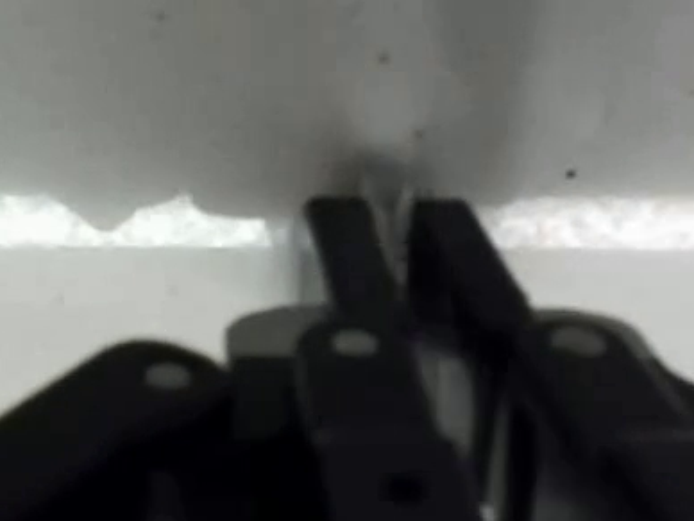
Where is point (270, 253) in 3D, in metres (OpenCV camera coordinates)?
(-0.010, -0.001, 0.178)

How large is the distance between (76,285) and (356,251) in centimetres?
4.5

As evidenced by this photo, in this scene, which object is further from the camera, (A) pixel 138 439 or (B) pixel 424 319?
(B) pixel 424 319

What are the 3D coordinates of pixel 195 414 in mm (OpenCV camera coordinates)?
(-14, 14, 118)

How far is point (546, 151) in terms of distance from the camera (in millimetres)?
177

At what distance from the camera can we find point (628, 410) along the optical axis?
12.0 cm

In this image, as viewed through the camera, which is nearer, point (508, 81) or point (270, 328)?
point (270, 328)

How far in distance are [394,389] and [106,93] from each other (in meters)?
0.06

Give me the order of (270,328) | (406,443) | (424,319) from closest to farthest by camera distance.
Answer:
1. (406,443)
2. (270,328)
3. (424,319)

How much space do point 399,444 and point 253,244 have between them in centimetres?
7.5

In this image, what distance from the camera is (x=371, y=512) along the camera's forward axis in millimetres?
98

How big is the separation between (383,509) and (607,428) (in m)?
0.03

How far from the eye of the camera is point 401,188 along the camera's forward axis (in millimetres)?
177

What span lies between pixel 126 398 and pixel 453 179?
0.07 metres

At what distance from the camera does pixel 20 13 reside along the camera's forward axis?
15.8 centimetres

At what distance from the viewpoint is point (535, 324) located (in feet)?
0.45

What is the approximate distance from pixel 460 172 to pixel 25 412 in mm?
81

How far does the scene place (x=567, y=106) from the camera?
175 mm

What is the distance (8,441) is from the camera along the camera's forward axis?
0.11 metres

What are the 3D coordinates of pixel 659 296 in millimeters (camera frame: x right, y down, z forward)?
(42, 5, 190)

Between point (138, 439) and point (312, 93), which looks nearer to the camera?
point (138, 439)

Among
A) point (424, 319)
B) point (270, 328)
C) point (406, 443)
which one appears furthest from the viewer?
point (424, 319)

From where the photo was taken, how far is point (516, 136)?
176 millimetres
